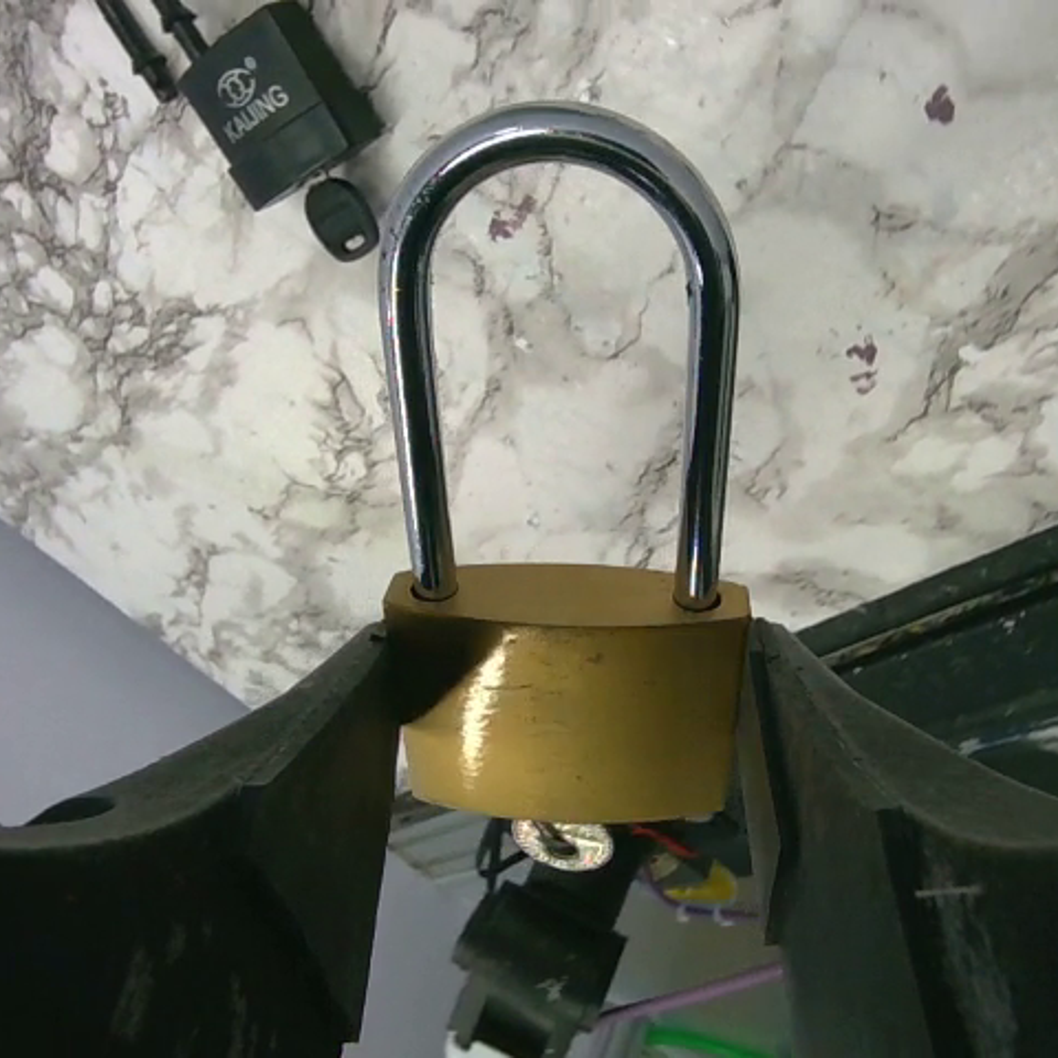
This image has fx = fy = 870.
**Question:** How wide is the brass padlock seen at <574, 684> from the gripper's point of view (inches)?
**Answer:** 1.8 inches

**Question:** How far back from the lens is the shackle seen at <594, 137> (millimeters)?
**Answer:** 96 millimeters

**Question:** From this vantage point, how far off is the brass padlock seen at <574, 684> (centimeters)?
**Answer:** 13.1 centimeters

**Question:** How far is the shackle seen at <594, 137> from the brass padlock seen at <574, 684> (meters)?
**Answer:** 0.076 meters

